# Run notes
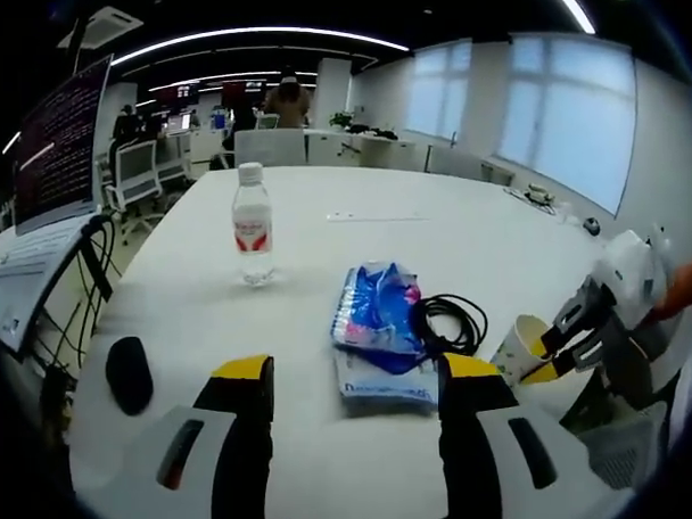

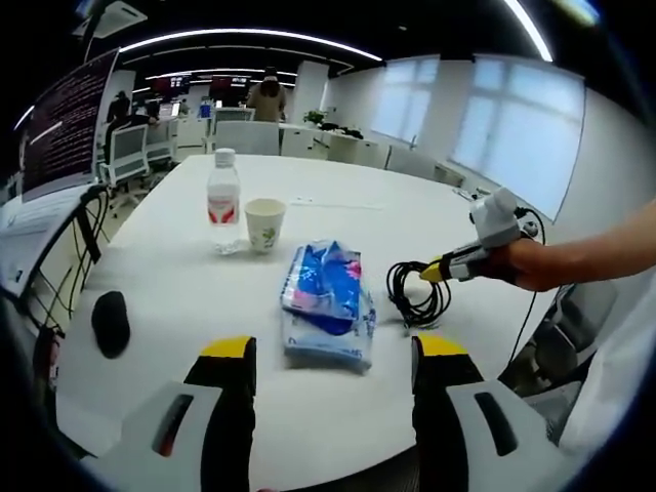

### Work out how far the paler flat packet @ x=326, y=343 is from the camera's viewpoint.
234 millimeters

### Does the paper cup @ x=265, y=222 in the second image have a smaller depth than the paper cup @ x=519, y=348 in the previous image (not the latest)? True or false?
False

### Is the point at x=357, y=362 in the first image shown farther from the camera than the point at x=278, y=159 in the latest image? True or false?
False

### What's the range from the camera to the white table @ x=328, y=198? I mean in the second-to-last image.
692 millimeters

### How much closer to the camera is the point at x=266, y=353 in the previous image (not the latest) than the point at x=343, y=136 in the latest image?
2812 millimeters

